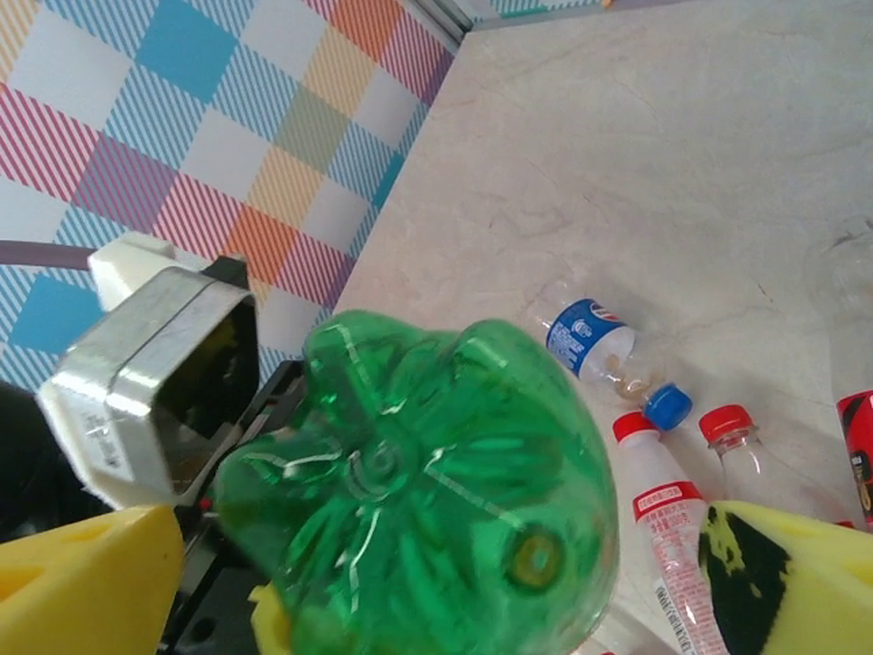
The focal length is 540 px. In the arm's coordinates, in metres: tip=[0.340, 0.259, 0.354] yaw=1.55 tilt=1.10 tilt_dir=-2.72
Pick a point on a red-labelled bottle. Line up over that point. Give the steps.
Red-labelled bottle: pixel (759, 478)
Where the gripper would land: (803, 578)
Gap right in the image ≈ -0.005 m
Gap up in the image ≈ 0.058 m
Image right, in the arm's axes = (cos(yaw), sin(yaw)) = (cos(1.55), sin(1.55)) = (0.021, 1.000)
Image up, in the arm's axes = (-sin(yaw), cos(yaw)) = (-1.000, 0.021)
Move = gap right × image right + gap up × image up = -0.005 × (0.021, 1.000) + 0.058 × (-1.000, 0.021) = (-0.058, -0.004) m
Goal = tip + move = (0.340, 0.259) + (-0.058, -0.004) = (0.282, 0.255) m
Distance to move = √((-0.058)² + (-0.004)²) = 0.058 m
Lined up before the move (within 0.02 m)? 0.058 ≥ 0.02, so no
